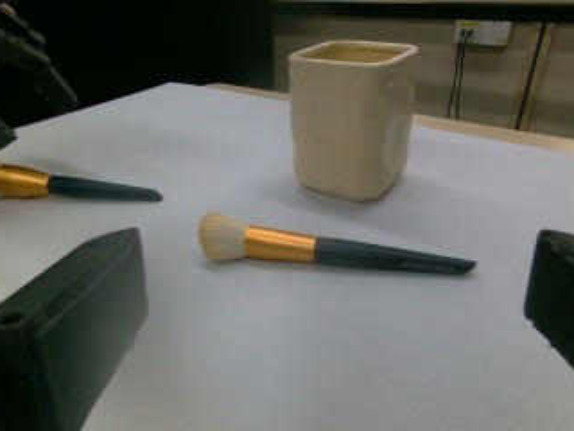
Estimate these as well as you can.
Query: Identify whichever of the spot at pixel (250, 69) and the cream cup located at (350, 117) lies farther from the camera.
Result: The spot at pixel (250, 69)
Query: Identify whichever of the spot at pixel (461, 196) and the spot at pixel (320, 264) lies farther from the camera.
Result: The spot at pixel (461, 196)
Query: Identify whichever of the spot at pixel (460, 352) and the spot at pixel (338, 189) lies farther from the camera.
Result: The spot at pixel (338, 189)
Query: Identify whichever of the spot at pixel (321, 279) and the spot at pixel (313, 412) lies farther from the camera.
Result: The spot at pixel (321, 279)
